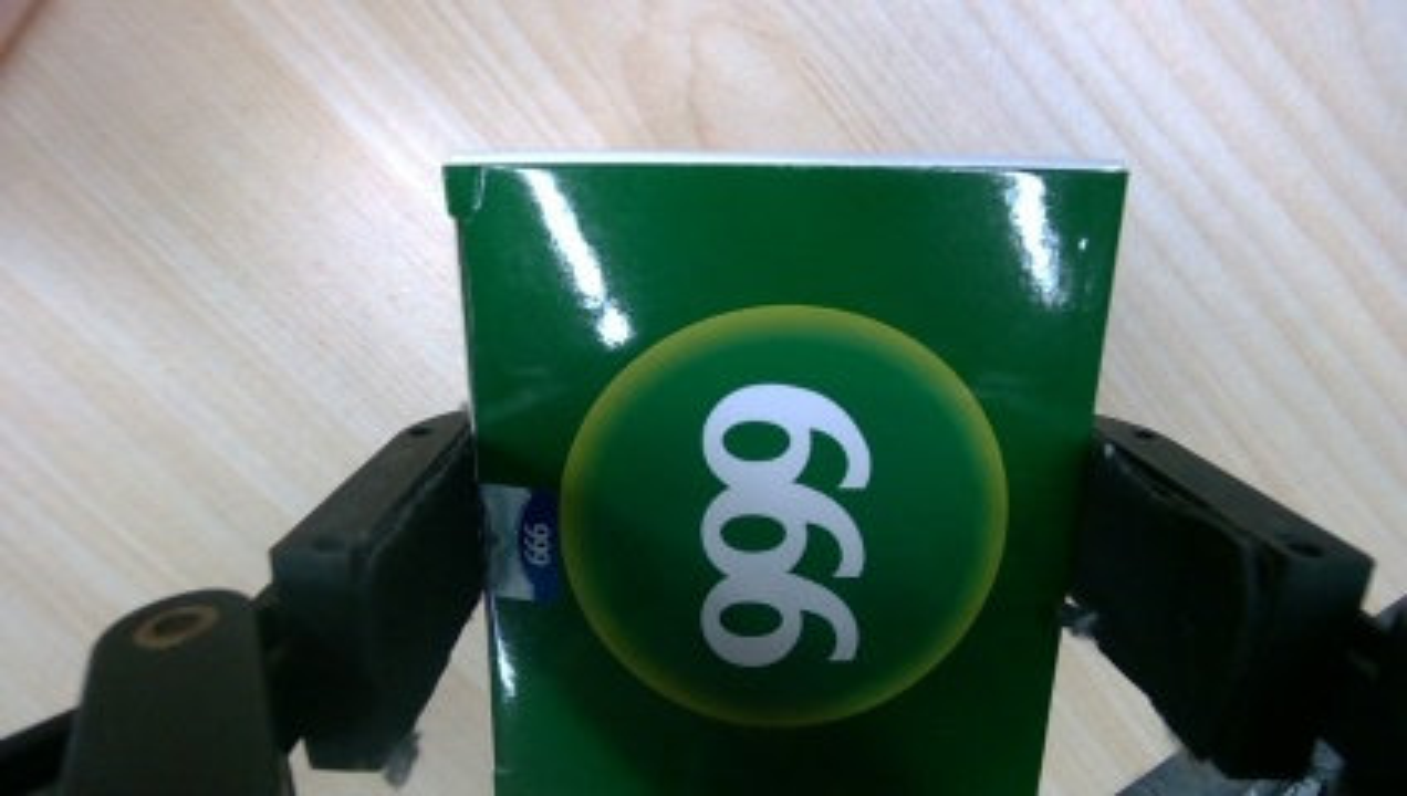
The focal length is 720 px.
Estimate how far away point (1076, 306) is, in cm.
7.8
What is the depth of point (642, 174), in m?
0.076
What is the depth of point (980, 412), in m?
0.081
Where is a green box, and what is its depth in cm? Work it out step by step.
Position in the image: (788, 339)
Endpoints: (482, 474), (1080, 474)
Size in pixels = 1080 − 482 = 598 px
Real size ≈ 6.9 cm
Depth = focal length × real size / size in pixels = 720 × 6.9 / 598 = 8.3 cm
